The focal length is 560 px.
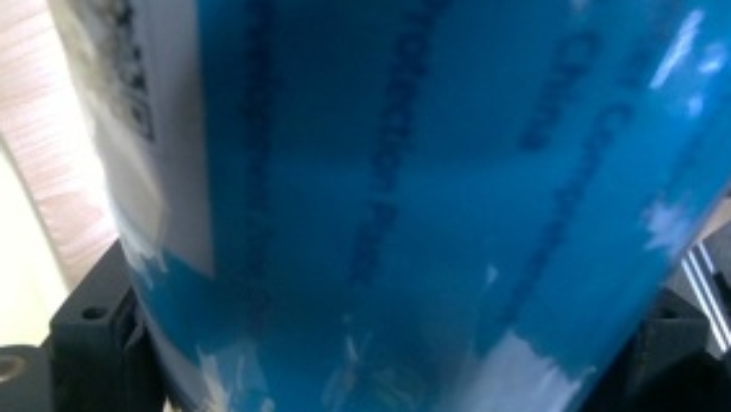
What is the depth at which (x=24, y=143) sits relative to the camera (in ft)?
1.031

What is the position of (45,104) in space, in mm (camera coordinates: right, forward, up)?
(-194, 320, 62)

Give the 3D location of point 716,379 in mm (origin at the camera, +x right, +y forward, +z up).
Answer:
(41, 71, -20)

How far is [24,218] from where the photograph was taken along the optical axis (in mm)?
196

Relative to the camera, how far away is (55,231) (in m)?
0.319

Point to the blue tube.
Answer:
(392, 193)

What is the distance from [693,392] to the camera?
0.075 metres

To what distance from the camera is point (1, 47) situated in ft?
1.024

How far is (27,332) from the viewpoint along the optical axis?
308 mm

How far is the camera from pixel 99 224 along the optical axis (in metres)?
0.329

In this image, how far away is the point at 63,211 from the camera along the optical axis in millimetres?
321
